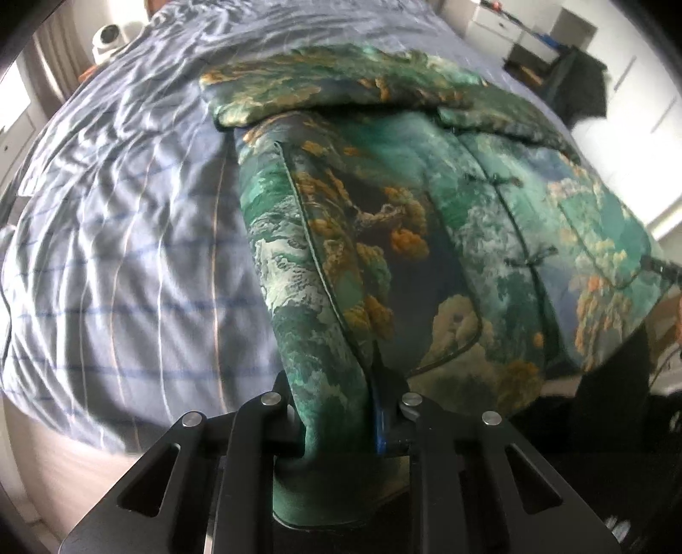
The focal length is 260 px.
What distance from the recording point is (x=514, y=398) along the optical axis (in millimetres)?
151

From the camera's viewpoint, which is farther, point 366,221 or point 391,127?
point 391,127

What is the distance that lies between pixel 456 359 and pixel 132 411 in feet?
0.740

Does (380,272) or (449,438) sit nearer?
(449,438)

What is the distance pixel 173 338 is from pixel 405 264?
165 millimetres

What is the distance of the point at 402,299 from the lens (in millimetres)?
158

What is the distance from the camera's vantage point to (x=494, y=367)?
0.507 feet

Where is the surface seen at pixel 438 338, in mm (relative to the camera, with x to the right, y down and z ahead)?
(61, 34, 149)

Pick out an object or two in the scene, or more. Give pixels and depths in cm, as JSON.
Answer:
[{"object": "bed", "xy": [127, 238], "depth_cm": 17.3}, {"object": "large green jacket", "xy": [426, 238], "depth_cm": 18.0}]

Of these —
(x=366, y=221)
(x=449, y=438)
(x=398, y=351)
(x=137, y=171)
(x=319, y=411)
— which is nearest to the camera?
(x=449, y=438)

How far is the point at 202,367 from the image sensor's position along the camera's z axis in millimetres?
148

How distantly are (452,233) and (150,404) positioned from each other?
25.6 centimetres

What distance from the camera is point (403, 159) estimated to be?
213 mm

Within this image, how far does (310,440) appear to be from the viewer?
3.10 inches

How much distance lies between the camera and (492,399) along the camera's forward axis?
146 mm

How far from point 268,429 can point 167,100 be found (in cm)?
42.6

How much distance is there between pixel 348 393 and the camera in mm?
90

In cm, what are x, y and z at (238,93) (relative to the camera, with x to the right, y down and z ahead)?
(-10.6, -19.9, 21.0)
